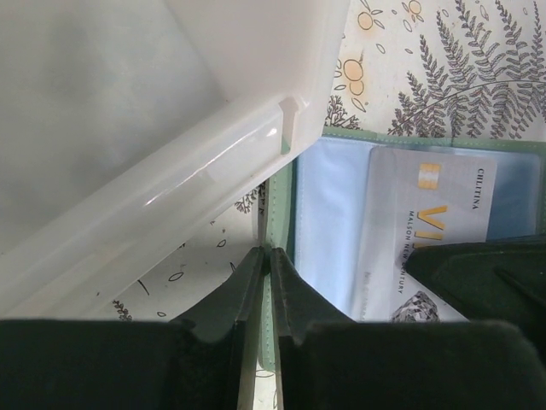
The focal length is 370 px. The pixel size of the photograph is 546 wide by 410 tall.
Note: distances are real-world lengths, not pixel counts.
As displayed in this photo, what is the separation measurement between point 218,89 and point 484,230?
0.131 metres

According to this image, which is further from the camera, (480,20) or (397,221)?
(480,20)

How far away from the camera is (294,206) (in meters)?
0.158

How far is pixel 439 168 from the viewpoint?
0.165 meters

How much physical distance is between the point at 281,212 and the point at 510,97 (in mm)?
169

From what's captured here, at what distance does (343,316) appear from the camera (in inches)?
3.16

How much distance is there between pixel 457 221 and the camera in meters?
0.166

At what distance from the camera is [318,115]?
0.161 m

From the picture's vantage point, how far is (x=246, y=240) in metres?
0.149

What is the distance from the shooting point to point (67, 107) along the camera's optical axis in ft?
0.383

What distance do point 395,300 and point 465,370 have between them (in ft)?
0.499

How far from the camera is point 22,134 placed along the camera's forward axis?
0.366 feet

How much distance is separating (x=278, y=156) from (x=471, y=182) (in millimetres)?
87

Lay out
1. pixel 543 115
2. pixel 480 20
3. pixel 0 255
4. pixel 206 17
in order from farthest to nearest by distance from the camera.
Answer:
pixel 543 115
pixel 480 20
pixel 206 17
pixel 0 255

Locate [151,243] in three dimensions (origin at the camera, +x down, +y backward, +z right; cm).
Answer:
(1.4, -13.2, -4.4)

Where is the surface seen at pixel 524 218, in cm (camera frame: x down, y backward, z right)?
(0.7, -19.0, 13.2)

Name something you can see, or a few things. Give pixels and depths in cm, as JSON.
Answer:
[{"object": "thin pale grey credit card", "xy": [430, 222], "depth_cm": 16.7}, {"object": "rectangular plastic box", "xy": [79, 128], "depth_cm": 11.9}]

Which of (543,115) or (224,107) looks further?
(543,115)
